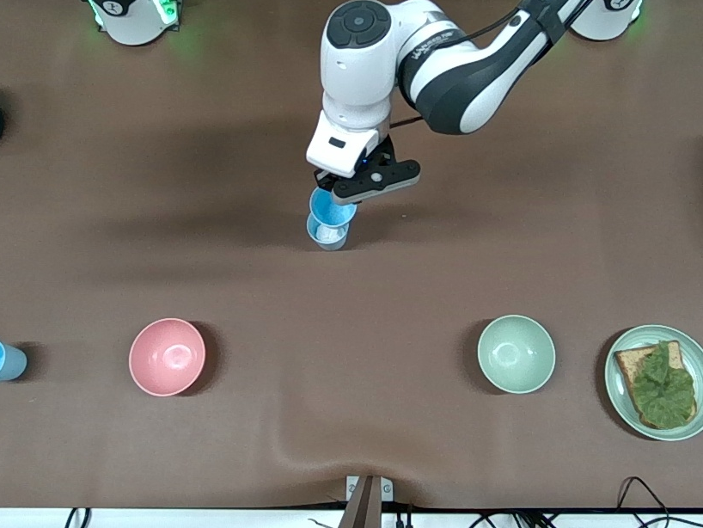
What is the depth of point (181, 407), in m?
1.011
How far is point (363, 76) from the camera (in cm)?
61.0
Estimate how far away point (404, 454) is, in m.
0.962
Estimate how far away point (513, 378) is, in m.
1.001
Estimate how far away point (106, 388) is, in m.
1.025
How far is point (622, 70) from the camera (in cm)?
122.7
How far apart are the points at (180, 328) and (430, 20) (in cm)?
71.1
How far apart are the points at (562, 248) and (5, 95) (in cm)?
122.0
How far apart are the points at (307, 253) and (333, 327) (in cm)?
15.2
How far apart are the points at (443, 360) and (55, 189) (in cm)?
85.1
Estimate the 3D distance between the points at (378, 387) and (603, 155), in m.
0.652
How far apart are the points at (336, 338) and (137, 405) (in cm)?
37.2
